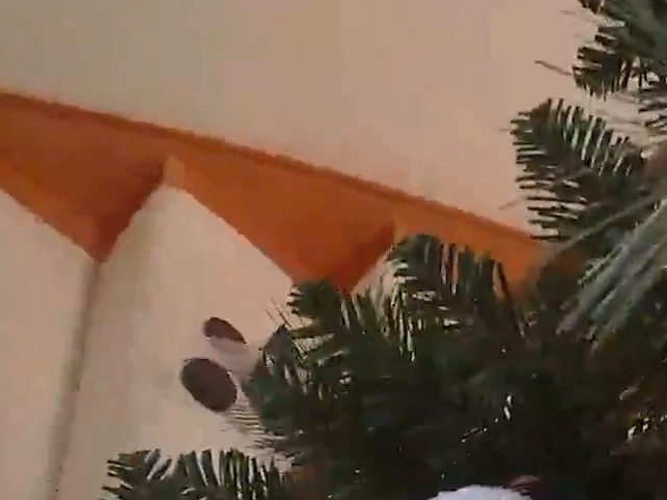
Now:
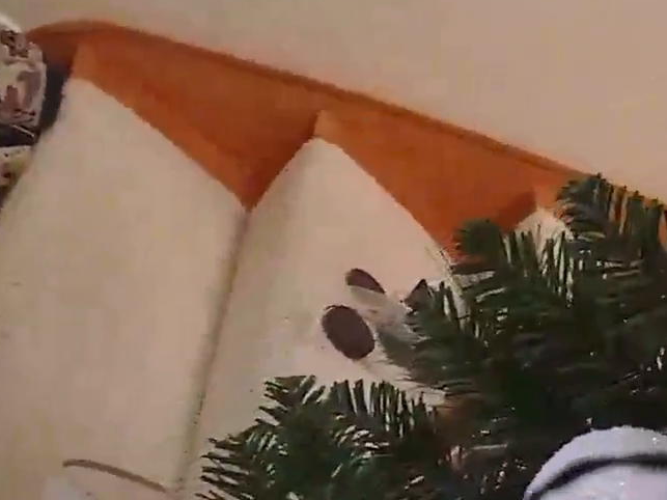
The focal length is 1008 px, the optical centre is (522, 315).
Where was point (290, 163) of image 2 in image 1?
[139, 213]
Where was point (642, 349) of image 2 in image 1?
[488, 403]
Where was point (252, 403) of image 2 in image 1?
[98, 480]
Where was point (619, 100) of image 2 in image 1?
[469, 130]
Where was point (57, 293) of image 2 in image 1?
out of view
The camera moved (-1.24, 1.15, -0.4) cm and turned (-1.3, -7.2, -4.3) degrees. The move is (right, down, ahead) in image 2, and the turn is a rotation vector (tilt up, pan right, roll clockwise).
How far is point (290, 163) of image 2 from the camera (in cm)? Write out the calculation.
In image 1: (139, 213)
Lens distortion: small
With the camera's turn undone = (139, 213) rotated by (1.3, 7.2, 4.3) degrees = (286, 171)
Disparity in y = 171 - 163 = 8 px, too small to triangulate
Estimated depth: about 171.3 cm
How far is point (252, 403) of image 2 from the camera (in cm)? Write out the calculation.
In image 1: (98, 480)
Lens distortion: too large to triangulate
Estimated depth: about 113.3 cm
